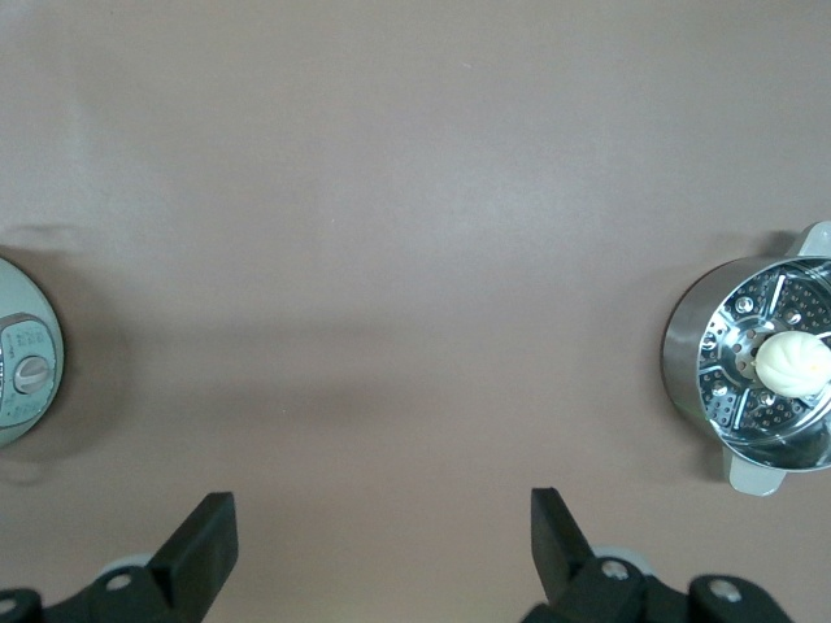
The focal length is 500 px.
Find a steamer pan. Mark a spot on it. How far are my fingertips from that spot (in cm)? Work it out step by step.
Where the fingertips would meet: at (385, 496), depth ≈ 16.4 cm
Steamer pan: at (758, 375), depth ≈ 59.6 cm
Ahead = object depth − fingertip depth = 59.6 − 16.4 = 43.2 cm
Right of the fingertips ≈ 41.8 cm
Down from the fingertips ≈ 1.5 cm
Straight-line distance = √(ahead² + right² + down²) = √(43.2² + 41.8² + 1.5²) = 60.1 cm
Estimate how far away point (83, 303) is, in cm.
60.3
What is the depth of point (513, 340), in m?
0.61
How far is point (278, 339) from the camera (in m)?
0.61
